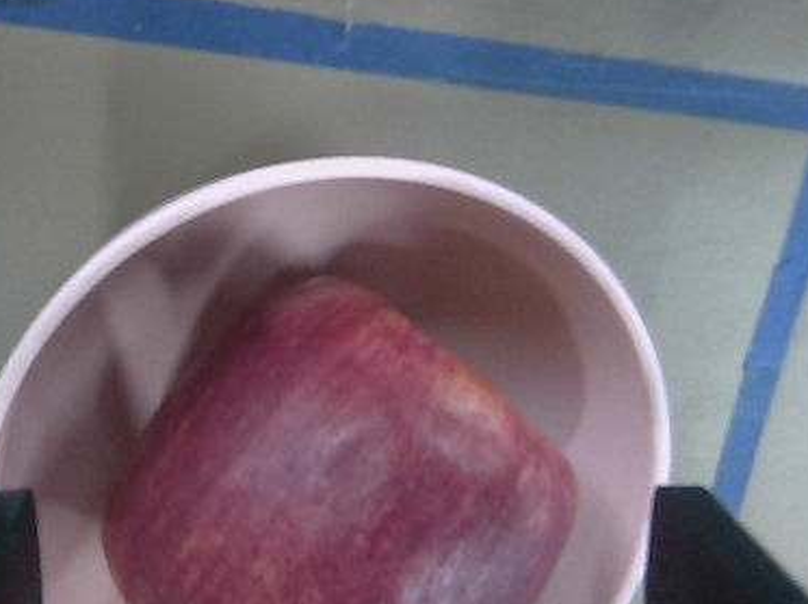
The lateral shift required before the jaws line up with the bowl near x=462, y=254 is 2.4 centimetres to the right.
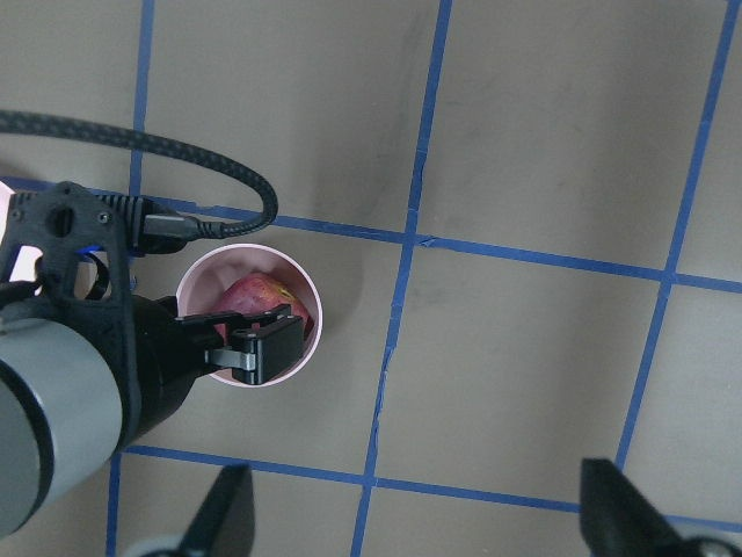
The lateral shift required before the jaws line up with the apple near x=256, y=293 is 10.8 centimetres to the left.
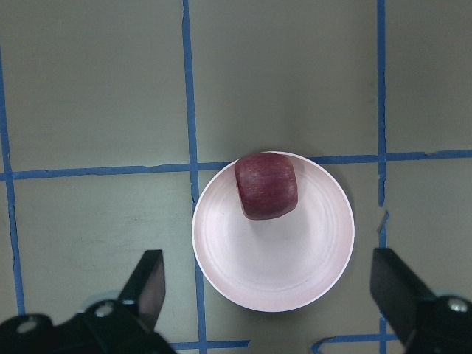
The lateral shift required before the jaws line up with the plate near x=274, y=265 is 2.5 centimetres to the right.
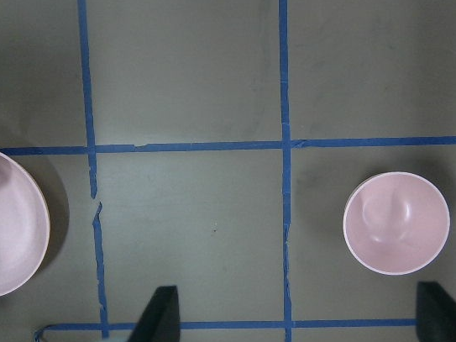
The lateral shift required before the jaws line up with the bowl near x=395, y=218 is 14.7 centimetres to the right.
